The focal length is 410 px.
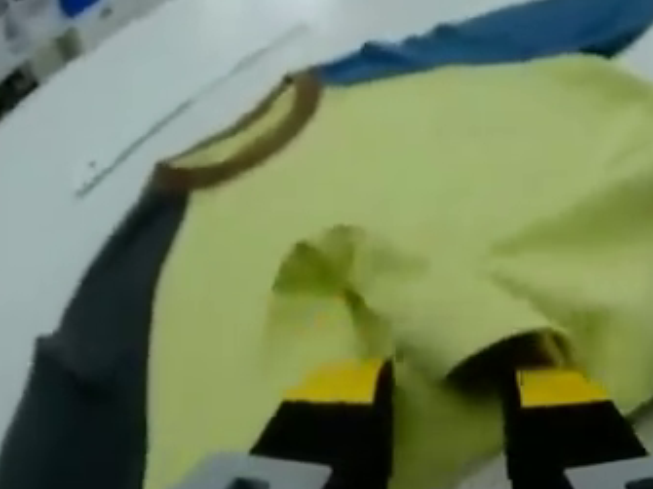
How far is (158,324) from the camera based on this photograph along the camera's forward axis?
0.179 m

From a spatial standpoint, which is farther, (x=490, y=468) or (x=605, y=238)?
(x=605, y=238)

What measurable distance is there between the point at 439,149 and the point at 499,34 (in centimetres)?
15.8

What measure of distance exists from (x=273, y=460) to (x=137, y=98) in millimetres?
407

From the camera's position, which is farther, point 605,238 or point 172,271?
point 172,271

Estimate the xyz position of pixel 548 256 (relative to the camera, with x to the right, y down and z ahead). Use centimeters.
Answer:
(8.2, 0.6, 13.9)

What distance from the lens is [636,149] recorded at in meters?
0.160

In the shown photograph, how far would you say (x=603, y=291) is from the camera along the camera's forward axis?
118 millimetres

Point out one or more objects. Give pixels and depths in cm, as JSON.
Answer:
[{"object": "thin pale strip", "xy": [184, 108], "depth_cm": 33.1}, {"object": "shirt", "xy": [525, 180], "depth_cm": 17.2}]

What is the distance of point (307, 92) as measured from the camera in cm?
27.0

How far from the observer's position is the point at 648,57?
21.4 centimetres

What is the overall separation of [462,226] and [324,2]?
15.35 inches

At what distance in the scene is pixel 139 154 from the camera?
0.983 feet

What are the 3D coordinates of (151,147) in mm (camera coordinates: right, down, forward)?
(-143, -70, 302)

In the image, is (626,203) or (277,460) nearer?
(277,460)

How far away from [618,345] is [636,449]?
5.4 cm

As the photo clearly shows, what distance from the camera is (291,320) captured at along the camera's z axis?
0.153 m

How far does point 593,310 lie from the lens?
4.45 inches
